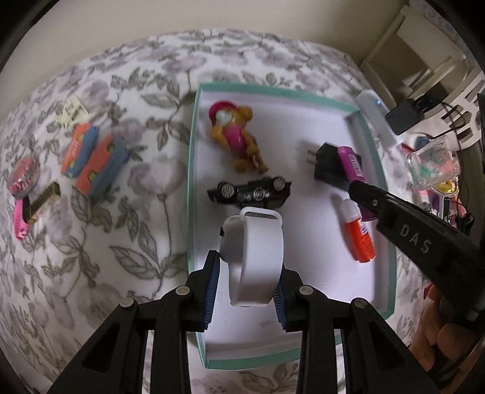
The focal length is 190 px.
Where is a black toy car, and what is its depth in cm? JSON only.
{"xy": [251, 192], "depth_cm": 15.1}
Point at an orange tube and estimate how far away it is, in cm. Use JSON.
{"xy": [358, 233], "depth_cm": 17.1}
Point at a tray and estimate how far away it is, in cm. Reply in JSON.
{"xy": [191, 188], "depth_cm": 15.6}
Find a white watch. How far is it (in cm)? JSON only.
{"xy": [252, 258], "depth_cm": 8.3}
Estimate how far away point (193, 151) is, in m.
0.164
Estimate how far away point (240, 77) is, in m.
0.221
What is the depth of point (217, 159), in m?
0.186
